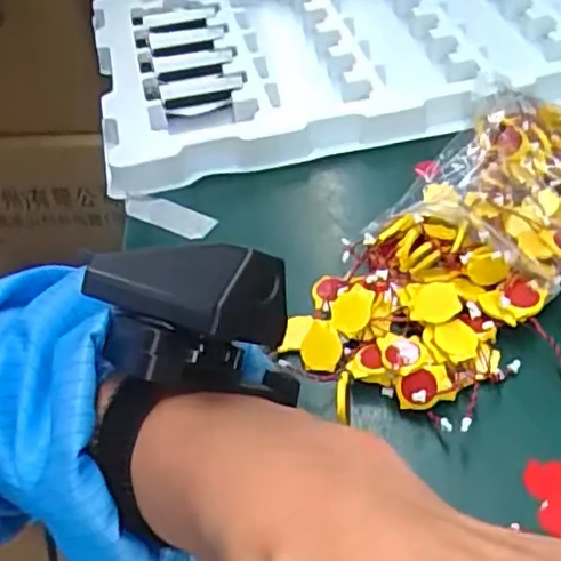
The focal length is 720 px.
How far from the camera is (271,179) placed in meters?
0.446

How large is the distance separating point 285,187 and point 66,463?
0.258 m

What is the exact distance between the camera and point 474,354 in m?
0.319

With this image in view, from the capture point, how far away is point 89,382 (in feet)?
0.762

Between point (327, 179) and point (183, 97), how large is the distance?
0.117m

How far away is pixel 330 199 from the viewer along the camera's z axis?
0.427m

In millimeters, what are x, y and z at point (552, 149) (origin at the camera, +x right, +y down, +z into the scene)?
(154, -74, 395)

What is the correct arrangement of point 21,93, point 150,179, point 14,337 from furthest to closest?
point 21,93, point 150,179, point 14,337

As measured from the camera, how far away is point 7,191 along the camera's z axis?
0.892m

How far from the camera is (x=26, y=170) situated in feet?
2.865

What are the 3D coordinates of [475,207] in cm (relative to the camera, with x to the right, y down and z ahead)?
(10.0, -3.7, 36.1)

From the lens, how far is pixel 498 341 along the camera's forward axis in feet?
1.082

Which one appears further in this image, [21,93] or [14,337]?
[21,93]

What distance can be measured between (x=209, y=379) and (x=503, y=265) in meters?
0.176

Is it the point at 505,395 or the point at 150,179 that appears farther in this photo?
the point at 150,179

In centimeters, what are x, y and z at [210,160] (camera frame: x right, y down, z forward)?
(-4.2, -7.3, 43.9)

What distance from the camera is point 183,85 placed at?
49.3cm

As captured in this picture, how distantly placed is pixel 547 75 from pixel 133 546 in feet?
1.220

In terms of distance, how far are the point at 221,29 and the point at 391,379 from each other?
1.098 feet

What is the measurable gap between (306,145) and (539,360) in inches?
7.84

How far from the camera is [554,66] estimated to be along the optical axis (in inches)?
17.74

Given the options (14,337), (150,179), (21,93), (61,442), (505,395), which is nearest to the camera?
(61,442)

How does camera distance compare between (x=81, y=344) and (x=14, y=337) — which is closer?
(x=81, y=344)
